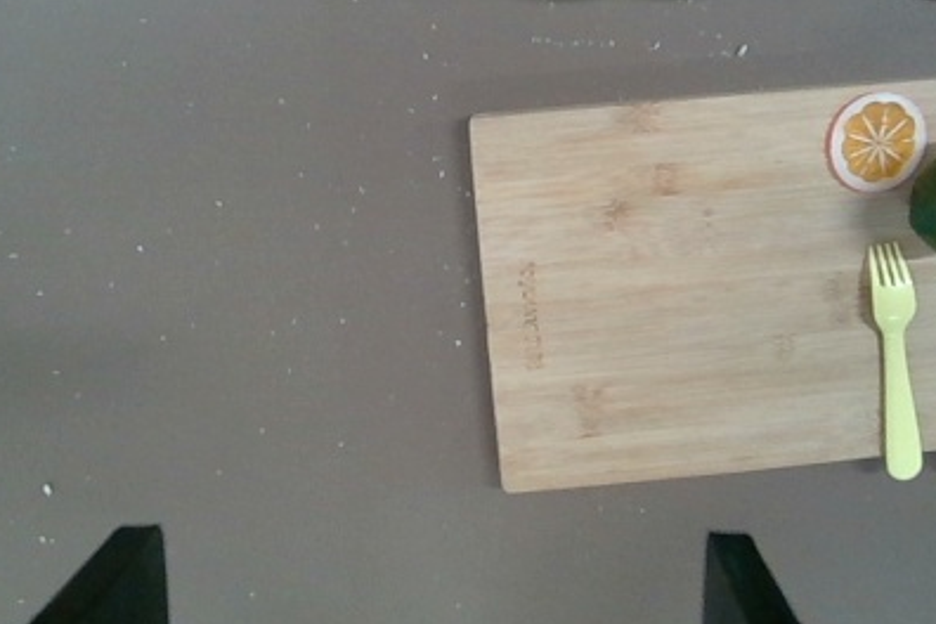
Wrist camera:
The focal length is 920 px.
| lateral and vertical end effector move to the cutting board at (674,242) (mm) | right: 114 and up: 4 |
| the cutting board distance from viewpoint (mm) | 537 |
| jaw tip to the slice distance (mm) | 437 |
